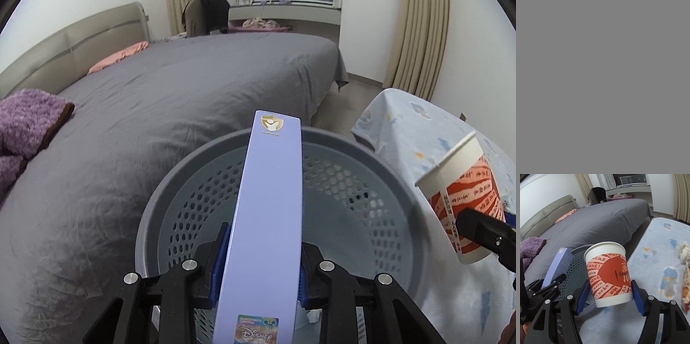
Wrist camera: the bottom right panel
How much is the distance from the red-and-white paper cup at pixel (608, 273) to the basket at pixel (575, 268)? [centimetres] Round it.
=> 30cm.
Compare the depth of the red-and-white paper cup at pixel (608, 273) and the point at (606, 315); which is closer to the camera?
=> The red-and-white paper cup at pixel (608, 273).
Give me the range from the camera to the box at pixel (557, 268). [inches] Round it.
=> 7in.
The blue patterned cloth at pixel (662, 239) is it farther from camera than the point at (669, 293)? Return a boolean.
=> True
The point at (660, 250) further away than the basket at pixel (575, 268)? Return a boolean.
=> False
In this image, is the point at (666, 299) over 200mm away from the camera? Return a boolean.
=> False
